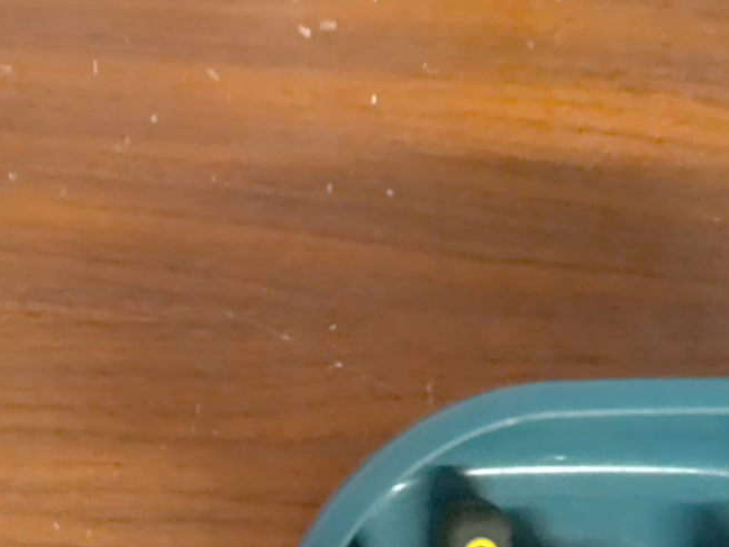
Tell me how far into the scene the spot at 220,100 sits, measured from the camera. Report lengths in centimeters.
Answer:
18.8 cm.
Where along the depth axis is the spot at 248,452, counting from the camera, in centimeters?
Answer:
17.7 cm.
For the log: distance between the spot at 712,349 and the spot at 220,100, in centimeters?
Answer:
13.7 cm.
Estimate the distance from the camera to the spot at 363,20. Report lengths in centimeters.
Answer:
19.9 cm.
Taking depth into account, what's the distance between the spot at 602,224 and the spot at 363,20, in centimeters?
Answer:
7.8 cm.
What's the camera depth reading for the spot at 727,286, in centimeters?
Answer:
20.7 cm.
